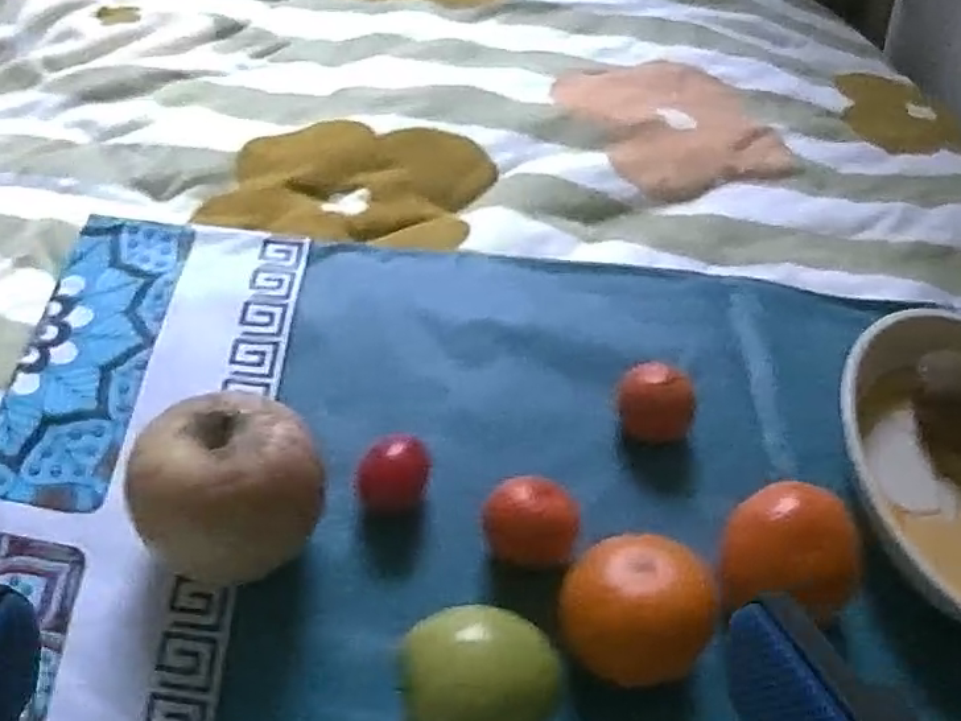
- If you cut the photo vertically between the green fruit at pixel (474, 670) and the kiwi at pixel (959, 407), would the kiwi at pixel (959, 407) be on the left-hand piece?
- No
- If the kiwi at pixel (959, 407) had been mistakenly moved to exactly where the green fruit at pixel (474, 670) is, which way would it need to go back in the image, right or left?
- Right
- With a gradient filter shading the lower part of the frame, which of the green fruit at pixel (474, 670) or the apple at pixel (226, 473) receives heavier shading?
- The green fruit
